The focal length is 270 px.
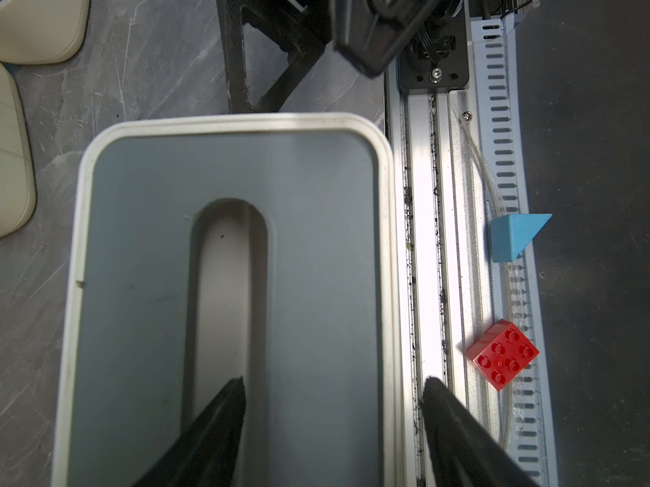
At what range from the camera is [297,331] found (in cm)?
9.5

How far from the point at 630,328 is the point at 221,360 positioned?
0.35m

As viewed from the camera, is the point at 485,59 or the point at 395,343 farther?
the point at 485,59

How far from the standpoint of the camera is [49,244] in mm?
314

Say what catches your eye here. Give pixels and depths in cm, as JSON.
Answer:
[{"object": "top box", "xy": [136, 273], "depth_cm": 10.3}]

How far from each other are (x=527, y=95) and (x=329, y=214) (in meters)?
0.30

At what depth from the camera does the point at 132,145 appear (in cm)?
11.0

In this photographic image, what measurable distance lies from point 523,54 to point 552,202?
15.0cm

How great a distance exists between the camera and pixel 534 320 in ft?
0.82

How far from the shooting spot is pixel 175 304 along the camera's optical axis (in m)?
0.10

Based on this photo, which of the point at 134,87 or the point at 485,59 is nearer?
the point at 485,59

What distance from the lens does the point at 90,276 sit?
104 millimetres

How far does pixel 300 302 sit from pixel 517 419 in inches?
10.71

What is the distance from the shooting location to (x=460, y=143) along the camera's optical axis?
0.27 meters

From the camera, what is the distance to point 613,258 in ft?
0.81

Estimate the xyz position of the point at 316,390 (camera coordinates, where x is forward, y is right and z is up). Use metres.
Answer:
(0.092, -0.003, -0.046)

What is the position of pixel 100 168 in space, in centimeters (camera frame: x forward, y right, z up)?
(10.9, -8.7, 2.7)

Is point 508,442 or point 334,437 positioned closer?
point 334,437
